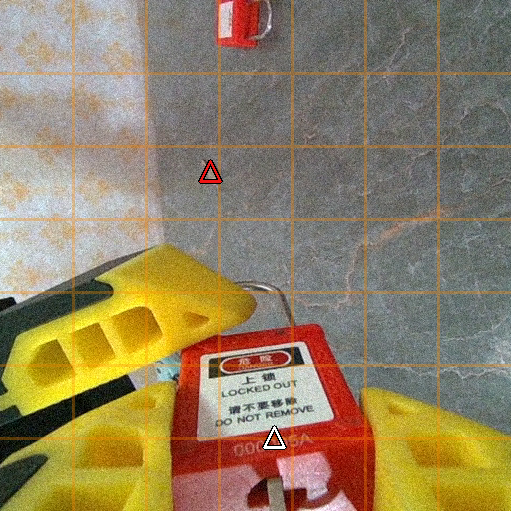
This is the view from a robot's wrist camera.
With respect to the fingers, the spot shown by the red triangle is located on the left.
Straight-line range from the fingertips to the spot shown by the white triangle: 0.02 meters.
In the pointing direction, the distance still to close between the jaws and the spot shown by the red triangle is 0.41 meters.
